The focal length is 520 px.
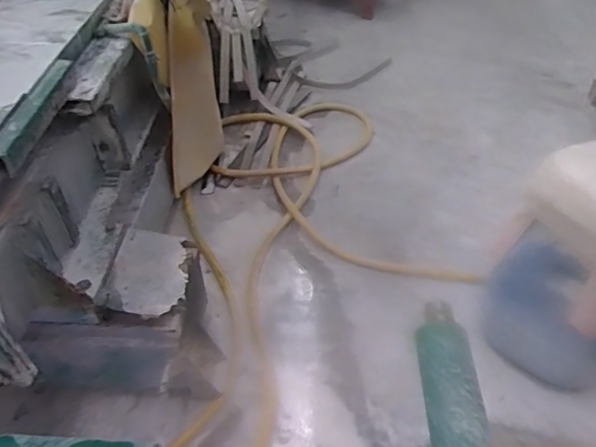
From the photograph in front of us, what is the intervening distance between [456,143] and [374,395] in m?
1.215

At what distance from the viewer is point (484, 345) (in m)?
1.518

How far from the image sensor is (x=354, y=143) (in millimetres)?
2264

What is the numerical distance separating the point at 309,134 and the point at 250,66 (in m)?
0.388

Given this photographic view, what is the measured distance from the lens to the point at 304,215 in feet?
6.444

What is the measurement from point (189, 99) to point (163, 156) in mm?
243

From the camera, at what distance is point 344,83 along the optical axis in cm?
259.3

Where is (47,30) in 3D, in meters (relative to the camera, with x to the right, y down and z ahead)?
(-0.648, -0.500, 1.346)

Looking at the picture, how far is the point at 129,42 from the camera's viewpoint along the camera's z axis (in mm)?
1451

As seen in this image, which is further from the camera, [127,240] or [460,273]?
[460,273]

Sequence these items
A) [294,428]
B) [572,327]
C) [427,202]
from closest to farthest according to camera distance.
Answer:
[572,327] → [294,428] → [427,202]

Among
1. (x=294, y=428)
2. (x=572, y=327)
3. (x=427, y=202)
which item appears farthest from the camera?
(x=427, y=202)

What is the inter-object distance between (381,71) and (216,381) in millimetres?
1763

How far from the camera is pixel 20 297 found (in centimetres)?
116.6

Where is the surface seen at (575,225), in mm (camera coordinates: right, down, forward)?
(625, 5, 1169)

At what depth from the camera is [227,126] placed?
229.0 centimetres

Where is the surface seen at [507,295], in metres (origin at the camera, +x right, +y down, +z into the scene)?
(0.565, 0.193, 1.403)

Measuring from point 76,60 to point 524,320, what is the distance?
1.342m

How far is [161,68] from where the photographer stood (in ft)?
5.111

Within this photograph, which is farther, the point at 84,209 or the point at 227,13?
the point at 227,13

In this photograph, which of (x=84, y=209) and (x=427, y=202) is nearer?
(x=84, y=209)

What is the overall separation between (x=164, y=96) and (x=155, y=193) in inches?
14.58

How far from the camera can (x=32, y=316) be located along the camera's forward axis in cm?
121.2
